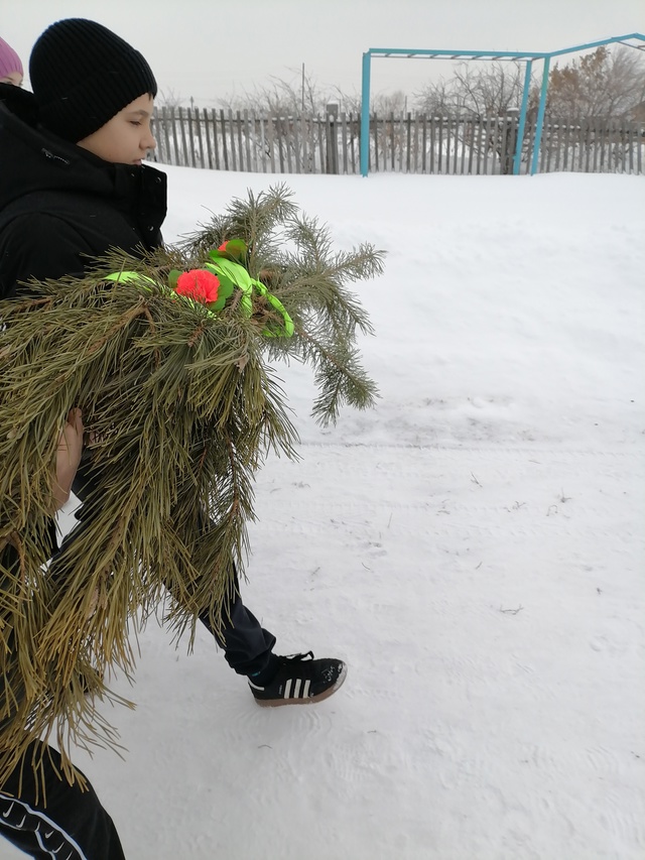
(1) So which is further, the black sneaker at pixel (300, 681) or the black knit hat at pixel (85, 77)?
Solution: the black sneaker
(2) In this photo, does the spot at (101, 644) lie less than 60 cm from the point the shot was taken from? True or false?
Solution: false
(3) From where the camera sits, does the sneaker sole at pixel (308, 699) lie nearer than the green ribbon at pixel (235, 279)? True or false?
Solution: false
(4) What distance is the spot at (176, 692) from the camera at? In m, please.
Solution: 1.871 m
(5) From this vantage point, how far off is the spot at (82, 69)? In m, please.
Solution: 1.342 m
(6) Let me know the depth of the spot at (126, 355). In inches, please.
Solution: 41.7 in
